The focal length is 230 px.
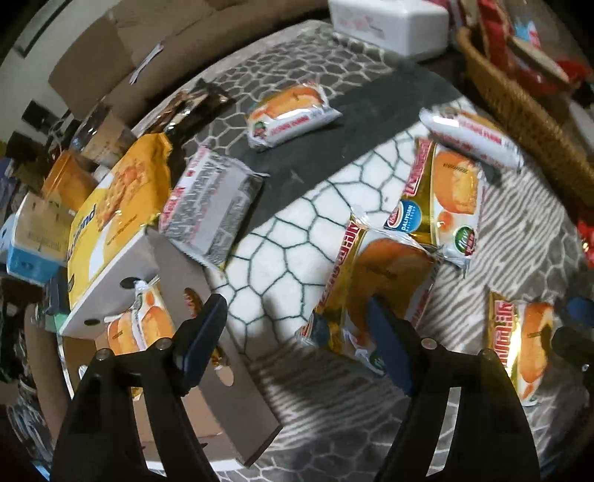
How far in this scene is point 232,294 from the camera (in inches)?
7.11

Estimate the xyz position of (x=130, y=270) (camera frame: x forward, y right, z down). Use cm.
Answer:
(16.0, -14.4, 2.7)

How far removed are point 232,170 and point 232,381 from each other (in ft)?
0.511

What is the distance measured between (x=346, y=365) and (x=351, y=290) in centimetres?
6.3

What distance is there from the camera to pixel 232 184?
0.171 metres

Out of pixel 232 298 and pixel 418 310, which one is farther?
pixel 232 298

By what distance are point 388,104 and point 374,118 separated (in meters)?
0.031

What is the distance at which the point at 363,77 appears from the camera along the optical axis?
22.5cm

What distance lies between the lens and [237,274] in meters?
0.185

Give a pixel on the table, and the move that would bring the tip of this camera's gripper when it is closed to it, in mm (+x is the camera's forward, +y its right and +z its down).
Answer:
(282,256), offset (49, -10, -21)

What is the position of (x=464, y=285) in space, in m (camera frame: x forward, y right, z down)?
(0.133, 0.125, 0.034)

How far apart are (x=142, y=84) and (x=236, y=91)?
711 millimetres

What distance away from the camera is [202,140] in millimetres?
261

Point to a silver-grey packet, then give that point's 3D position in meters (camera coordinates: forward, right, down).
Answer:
[212,208], at (0.163, -0.063, -0.023)

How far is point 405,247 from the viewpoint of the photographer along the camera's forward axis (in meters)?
0.118

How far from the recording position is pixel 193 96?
9.89 inches

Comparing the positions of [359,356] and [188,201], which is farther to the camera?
[188,201]

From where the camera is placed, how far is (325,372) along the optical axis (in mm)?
143

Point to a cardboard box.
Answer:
[208, 371]

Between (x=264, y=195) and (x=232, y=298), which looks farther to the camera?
(x=264, y=195)
